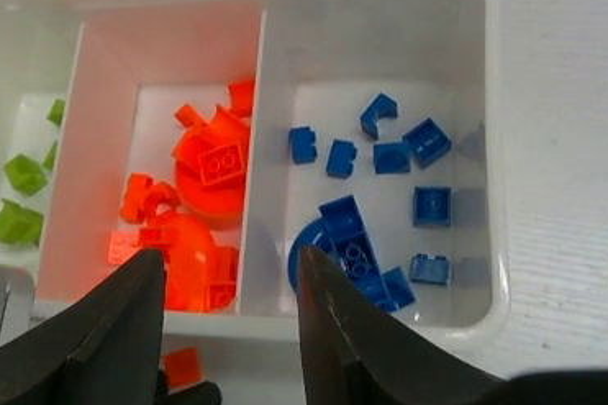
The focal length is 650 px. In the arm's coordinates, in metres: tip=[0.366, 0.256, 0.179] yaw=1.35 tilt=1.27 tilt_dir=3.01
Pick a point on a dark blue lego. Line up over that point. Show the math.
Dark blue lego: at (430, 143)
Where the gripper would land: (337, 344)
Error right in the image: about 0.050 m
Error up in the image: about 0.083 m
Image right, in the arm's axes = (cos(yaw), sin(yaw)) = (cos(1.35), sin(1.35)) = (0.219, 0.976)
Image up, in the arm's axes = (-sin(yaw), cos(yaw)) = (-0.976, 0.219)
Move = error right * image right + error up * image up = 0.050 * (0.219, 0.976) + 0.083 * (-0.976, 0.219) = (-0.070, 0.067) m
New position = tip + move = (0.366, 0.256) + (-0.070, 0.067) = (0.296, 0.323) m
Distance to move = sqrt((-0.070)^2 + 0.067^2) = 0.097 m
Lined up to begin with (within 0.02 m)? 0.097 >= 0.02, so no
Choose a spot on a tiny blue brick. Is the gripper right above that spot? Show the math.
Tiny blue brick: at (433, 200)
Where the gripper would land: (337, 344)
Error right in the image: about 0.049 m
Error up in the image: about 0.056 m
Image right, in the arm's axes = (cos(yaw), sin(yaw)) = (cos(1.35), sin(1.35)) = (0.219, 0.976)
Image up, in the arm's axes = (-sin(yaw), cos(yaw)) = (-0.976, 0.219)
Move = error right * image right + error up * image up = 0.049 * (0.219, 0.976) + 0.056 * (-0.976, 0.219) = (-0.044, 0.060) m
New position = tip + move = (0.366, 0.256) + (-0.044, 0.060) = (0.322, 0.316) m
Distance to move = sqrt((-0.044)^2 + 0.060^2) = 0.074 m
Lined up (within 0.02 m)? 0.074 >= 0.02, so no
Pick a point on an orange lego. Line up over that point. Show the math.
Orange lego: at (181, 364)
Where the gripper would land: (337, 344)
Error right in the image: about -0.072 m
Error up in the image: about -0.006 m
Image right, in the arm's axes = (cos(yaw), sin(yaw)) = (cos(1.35), sin(1.35)) = (0.219, 0.976)
Image up, in the arm's axes = (-sin(yaw), cos(yaw)) = (-0.976, 0.219)
Move = error right * image right + error up * image up = -0.072 * (0.219, 0.976) + (-0.006) * (-0.976, 0.219) = (-0.010, -0.072) m
New position = tip + move = (0.366, 0.256) + (-0.010, -0.072) = (0.356, 0.184) m
Distance to move = sqrt((-0.010)^2 + (-0.072)^2) = 0.073 m
Lined up to begin with (within 0.02 m)? 0.073 >= 0.02, so no
